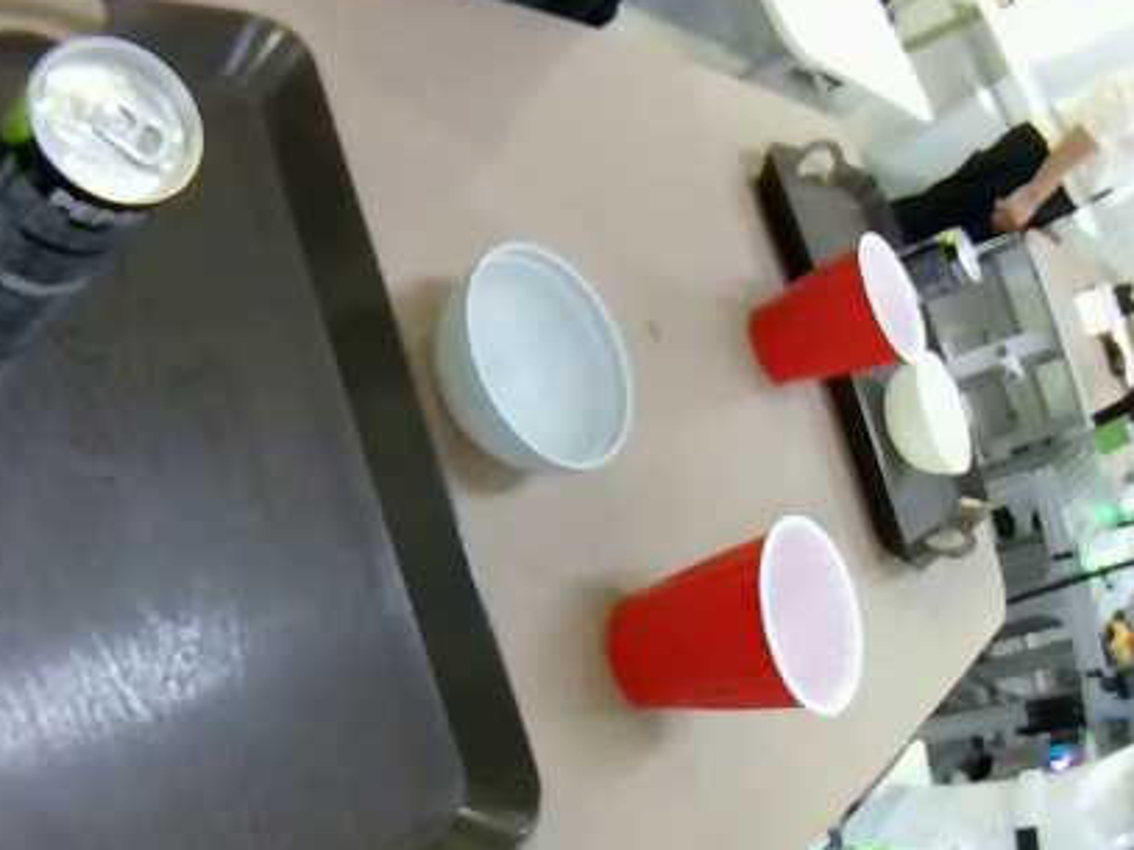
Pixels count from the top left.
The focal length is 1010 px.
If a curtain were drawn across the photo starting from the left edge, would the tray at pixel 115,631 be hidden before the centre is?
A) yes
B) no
A)

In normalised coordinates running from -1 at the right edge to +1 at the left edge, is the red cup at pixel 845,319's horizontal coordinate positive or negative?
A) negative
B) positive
A)

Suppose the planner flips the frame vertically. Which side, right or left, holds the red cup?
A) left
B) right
B)

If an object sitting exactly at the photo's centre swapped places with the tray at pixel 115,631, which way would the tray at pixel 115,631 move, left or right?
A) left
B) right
B)

